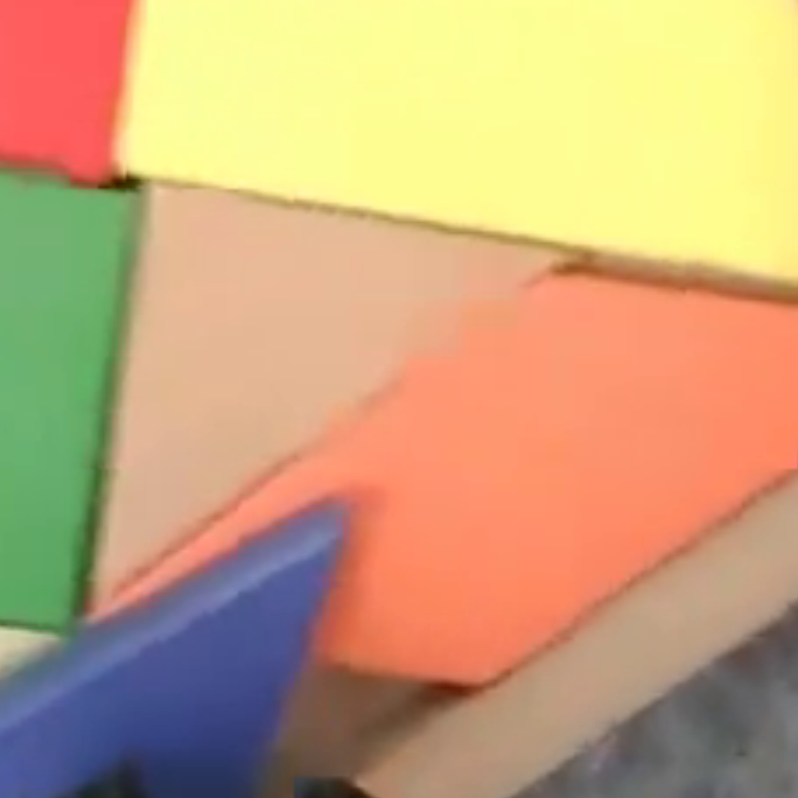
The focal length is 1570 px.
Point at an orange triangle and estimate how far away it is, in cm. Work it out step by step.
Position in the image: (593, 460)
Endpoints: (450, 343), (624, 589)
Apparent size = √((624 - 450)² + (589 - 343)²) = 301 px
Real size ≈ 2.6 cm
Depth = focal length × real size / apparent size = 1570 × 2.6 / 301 = 13.6 cm
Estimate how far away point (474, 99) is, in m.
0.123
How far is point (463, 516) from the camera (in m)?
0.133
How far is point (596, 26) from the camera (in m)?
0.122
